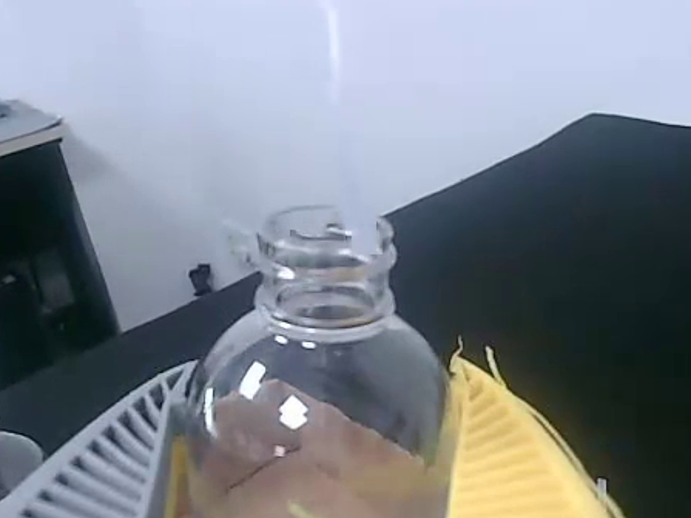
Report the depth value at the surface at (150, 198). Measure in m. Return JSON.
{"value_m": 1.67}
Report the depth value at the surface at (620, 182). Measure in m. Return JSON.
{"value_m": 0.61}
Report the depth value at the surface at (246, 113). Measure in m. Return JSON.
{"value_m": 1.33}
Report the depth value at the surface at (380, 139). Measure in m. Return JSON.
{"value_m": 1.07}
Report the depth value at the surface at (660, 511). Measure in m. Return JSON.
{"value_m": 0.30}
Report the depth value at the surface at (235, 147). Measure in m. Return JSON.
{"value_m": 1.40}
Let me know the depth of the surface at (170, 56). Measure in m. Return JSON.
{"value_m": 1.46}
